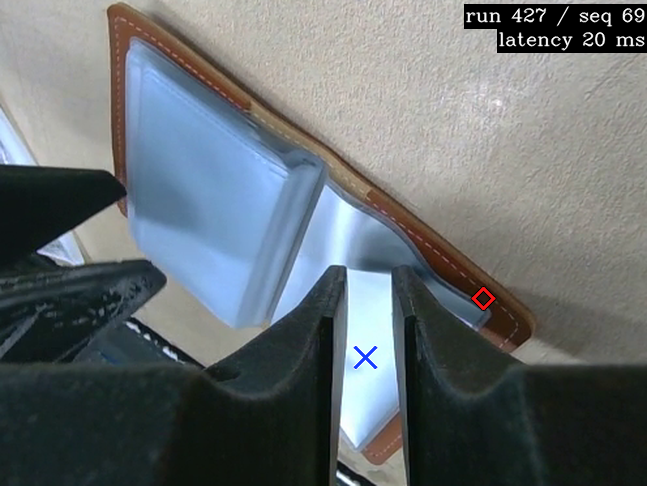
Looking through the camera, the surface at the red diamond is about 13.9 cm away.
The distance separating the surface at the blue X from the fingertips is 4.0 cm.
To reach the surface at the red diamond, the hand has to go right.
